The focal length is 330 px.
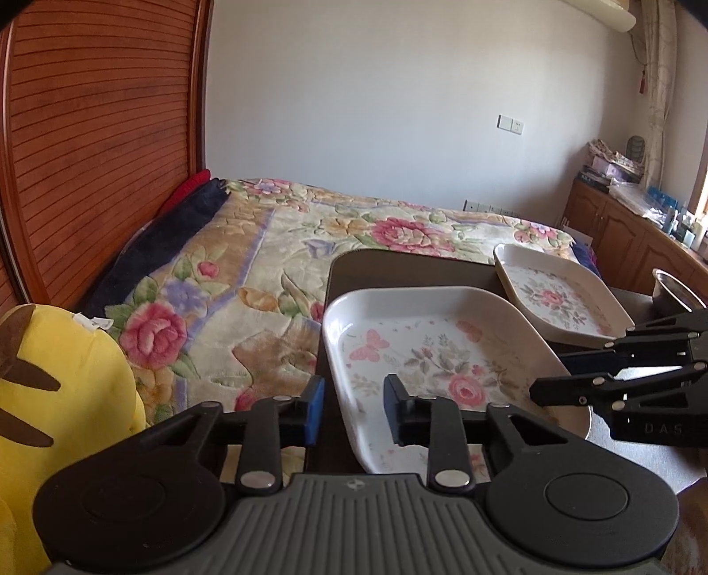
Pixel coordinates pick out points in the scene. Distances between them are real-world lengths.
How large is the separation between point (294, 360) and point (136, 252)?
0.401m

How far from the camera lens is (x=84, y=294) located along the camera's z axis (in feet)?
1.539

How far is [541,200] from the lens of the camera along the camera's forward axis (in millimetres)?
1904

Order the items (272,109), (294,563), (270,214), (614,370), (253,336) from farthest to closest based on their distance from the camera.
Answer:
(272,109) > (270,214) > (253,336) > (614,370) > (294,563)

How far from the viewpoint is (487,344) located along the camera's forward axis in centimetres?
20.6

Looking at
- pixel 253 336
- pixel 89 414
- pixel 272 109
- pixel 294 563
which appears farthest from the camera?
pixel 272 109

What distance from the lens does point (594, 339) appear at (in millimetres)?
219

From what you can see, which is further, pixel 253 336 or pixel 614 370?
pixel 253 336

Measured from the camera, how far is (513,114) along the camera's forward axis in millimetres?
1583

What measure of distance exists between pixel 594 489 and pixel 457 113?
202.0 cm

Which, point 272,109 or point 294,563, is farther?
point 272,109

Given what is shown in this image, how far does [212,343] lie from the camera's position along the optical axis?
1.650 feet

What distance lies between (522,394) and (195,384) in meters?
0.440

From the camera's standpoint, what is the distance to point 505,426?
7.7 cm

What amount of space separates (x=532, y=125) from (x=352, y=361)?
2.132 metres

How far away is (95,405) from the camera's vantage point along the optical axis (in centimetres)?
24.7

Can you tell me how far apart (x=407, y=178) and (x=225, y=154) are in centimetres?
112.5

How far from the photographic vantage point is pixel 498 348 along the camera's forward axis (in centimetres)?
20.3

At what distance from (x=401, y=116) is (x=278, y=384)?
170.8 centimetres

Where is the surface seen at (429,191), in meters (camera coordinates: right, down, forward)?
(0.432, -0.709, 1.918)

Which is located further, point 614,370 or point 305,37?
point 305,37

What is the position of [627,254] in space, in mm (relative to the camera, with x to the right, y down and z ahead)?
(1455, -280, 1327)

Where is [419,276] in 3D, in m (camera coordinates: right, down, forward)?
(0.054, -0.027, 0.291)
